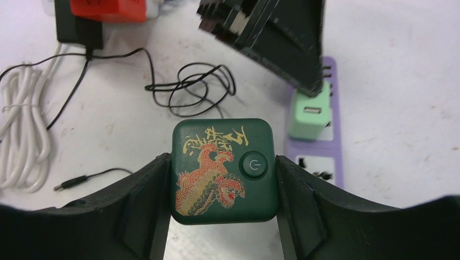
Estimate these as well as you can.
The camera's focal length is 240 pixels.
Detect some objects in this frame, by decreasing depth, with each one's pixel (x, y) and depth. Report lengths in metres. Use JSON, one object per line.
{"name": "black power adapter", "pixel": [71, 28], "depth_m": 0.280}
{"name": "white coiled cable", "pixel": [25, 144], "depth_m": 0.269}
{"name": "purple power strip", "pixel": [324, 154], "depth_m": 0.209}
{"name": "light green plug adapter", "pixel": [308, 116], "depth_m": 0.179}

